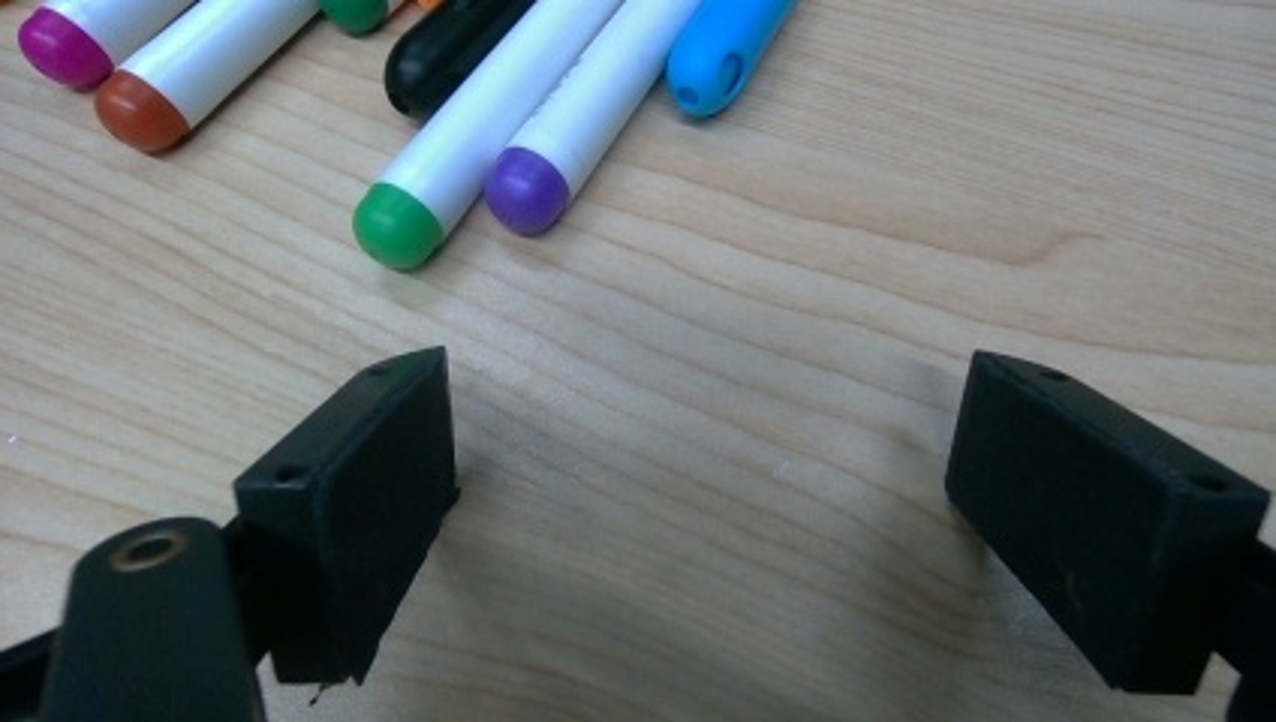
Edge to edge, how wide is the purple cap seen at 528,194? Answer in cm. around 1.4 centimeters
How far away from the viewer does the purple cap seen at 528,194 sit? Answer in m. around 0.117 meters
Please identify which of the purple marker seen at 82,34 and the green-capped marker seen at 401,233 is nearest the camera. the green-capped marker
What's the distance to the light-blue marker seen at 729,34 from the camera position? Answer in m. around 0.130 meters
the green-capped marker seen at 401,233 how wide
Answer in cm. around 1.4 centimeters
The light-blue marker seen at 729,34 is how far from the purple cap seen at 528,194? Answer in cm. around 5.4 centimeters
